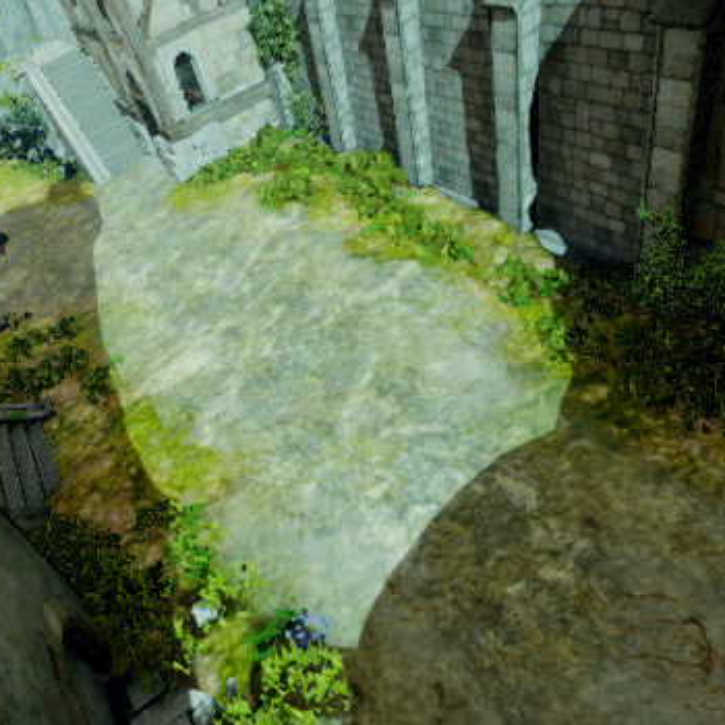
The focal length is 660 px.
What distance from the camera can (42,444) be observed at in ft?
45.9

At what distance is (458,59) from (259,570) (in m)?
11.8

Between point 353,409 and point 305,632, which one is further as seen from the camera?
point 353,409

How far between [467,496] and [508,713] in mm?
3195

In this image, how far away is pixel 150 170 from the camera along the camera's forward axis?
24.1 m

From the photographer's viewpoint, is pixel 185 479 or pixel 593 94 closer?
pixel 185 479

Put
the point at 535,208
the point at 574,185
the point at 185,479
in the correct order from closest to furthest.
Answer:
the point at 185,479 < the point at 574,185 < the point at 535,208

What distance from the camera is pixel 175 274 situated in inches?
719

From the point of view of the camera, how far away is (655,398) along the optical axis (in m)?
11.6

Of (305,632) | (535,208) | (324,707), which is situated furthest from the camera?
(535,208)

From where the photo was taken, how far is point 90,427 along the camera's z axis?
46.7 feet

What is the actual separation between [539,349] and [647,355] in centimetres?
177

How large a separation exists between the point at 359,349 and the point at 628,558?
20.0 ft

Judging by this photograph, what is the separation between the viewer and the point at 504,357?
13224mm

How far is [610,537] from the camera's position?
10.2m

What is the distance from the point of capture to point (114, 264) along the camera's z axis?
1958 cm

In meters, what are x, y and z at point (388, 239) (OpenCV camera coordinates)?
(0.53, -3.03, 16.37)

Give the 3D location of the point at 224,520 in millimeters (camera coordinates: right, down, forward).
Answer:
(-2409, 2703, 11194)

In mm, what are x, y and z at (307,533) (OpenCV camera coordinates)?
(-959, 2781, 10874)

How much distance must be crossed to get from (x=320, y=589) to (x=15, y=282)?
1594cm

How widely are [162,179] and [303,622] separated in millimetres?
18297

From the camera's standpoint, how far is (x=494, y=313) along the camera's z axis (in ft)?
46.4
